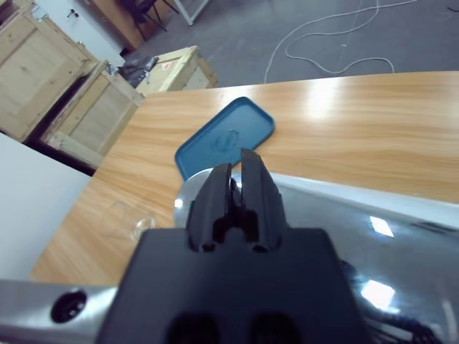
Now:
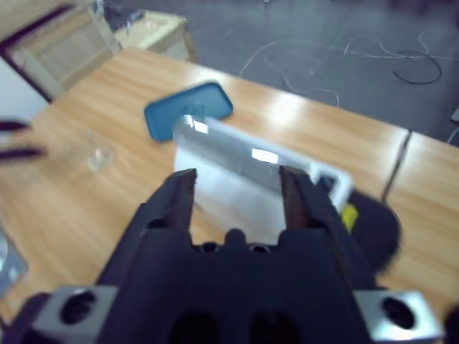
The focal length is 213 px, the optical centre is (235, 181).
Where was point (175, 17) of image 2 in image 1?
[187, 49]
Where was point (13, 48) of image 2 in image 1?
[46, 133]
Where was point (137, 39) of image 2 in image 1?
[157, 84]
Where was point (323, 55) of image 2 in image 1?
[352, 23]
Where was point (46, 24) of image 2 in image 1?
[70, 100]
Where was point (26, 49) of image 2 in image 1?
[59, 130]
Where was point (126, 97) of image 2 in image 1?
[155, 149]
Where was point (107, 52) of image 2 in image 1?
[133, 107]
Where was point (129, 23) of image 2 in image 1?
[147, 72]
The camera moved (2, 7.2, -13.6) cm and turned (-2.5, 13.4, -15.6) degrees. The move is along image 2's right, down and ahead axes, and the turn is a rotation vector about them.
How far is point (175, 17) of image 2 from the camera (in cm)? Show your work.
Same point in image 1: (187, 49)
Lens distortion: small
Without the rotation = (187, 49) rotated by (2.5, -13.4, 15.6) degrees = (173, 11)
Shift in y = 11 - 17 = -6 px, too small to triangulate
Estimated depth ≈ 132.9 cm
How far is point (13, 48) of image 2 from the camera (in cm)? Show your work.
Same point in image 1: (46, 133)
Lens distortion: too large to triangulate
Estimated depth ≈ 75.5 cm
